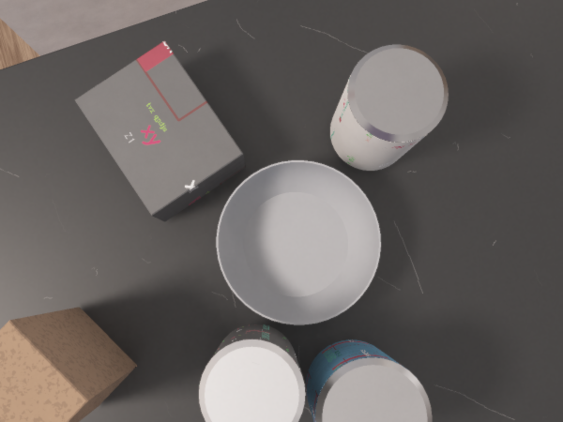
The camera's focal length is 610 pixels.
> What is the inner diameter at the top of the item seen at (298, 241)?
Approx. 4.8 in
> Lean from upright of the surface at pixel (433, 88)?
Approx. 90 deg
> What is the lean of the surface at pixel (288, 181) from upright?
Approx. 36 deg
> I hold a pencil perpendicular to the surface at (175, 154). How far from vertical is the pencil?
Approx. 0 deg
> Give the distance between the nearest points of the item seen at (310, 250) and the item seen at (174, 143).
Approx. 0.6 in
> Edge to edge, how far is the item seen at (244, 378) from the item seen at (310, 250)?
Approx. 0.3 in
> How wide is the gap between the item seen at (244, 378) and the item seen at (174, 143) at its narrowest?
Approx. 4.2 in
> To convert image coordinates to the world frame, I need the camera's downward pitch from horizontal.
Approx. 84 deg
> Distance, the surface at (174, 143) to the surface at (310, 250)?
Approx. 5.6 in
